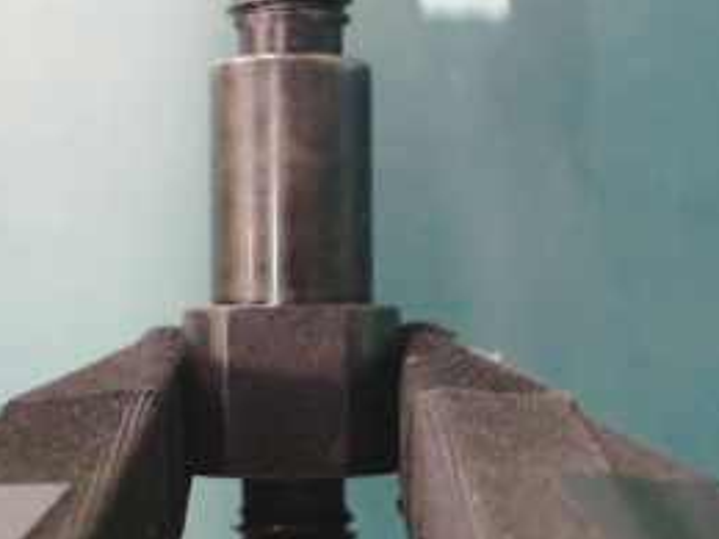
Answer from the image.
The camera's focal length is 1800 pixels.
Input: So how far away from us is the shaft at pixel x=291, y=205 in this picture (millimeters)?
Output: ~159 mm
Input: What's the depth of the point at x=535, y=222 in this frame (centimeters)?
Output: ~22.3 cm
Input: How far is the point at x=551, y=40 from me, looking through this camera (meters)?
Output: ~0.231 m
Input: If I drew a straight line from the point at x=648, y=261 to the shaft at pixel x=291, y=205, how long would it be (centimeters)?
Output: ~7.4 cm
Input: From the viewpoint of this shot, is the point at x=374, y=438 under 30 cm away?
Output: yes
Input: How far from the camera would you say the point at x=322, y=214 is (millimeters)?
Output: ~159 mm
